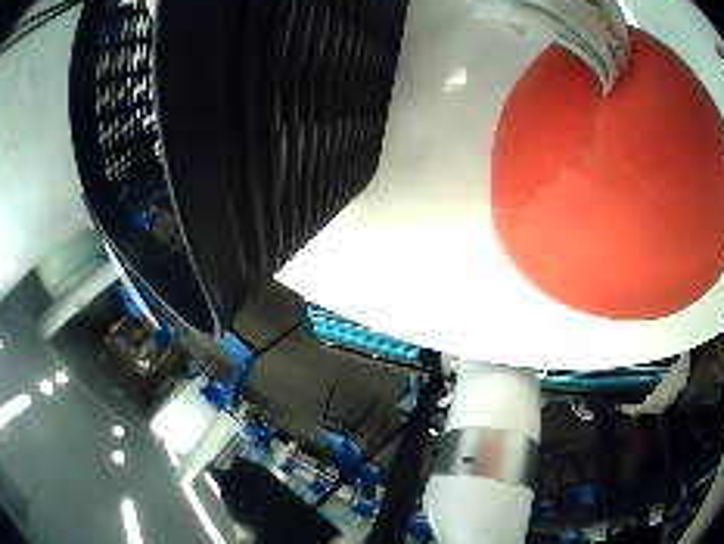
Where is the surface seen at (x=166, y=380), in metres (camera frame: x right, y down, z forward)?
(-4.838, 2.669, 4.361)

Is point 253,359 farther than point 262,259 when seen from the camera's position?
Yes

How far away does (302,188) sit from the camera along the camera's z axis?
81 millimetres

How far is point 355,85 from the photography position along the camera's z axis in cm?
8.3

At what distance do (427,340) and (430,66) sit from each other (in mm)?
224

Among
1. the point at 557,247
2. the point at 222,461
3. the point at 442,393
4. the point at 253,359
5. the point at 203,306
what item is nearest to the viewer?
the point at 557,247

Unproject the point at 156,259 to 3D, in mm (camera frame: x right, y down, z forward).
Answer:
(-135, -9, 123)

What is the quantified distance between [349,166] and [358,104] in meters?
0.030

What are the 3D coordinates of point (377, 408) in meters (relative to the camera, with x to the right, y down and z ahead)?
(0.152, 1.344, 2.101)

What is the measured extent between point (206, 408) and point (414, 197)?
22.016 feet

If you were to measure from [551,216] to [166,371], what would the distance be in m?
7.104

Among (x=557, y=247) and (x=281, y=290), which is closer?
(x=557, y=247)

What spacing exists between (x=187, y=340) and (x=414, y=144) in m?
5.978

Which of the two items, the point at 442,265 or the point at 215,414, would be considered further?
the point at 215,414

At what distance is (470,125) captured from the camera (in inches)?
4.51

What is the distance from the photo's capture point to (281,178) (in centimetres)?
6.8

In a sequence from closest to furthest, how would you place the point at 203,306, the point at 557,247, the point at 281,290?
the point at 557,247
the point at 203,306
the point at 281,290

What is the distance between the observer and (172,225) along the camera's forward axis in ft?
6.533

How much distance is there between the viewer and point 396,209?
165 millimetres

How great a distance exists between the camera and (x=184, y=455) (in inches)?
143.10

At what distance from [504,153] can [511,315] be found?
14.4cm

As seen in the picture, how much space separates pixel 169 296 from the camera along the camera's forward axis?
102 mm

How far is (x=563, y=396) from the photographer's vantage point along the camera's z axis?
0.839 ft
